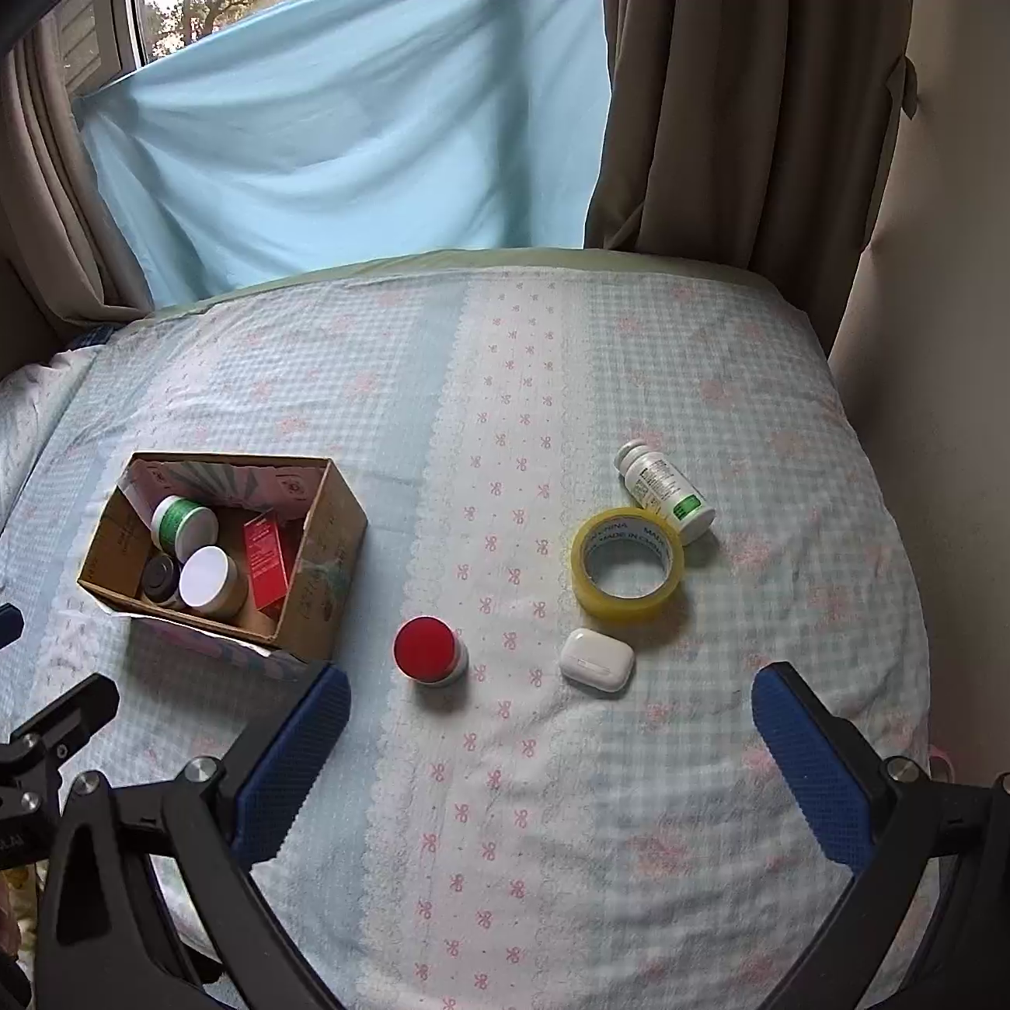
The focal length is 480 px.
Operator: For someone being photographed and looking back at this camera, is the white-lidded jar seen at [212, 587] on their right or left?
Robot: Right
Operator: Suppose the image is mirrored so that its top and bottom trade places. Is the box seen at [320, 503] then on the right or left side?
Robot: Left
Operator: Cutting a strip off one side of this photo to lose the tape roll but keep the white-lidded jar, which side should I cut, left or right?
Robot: Right
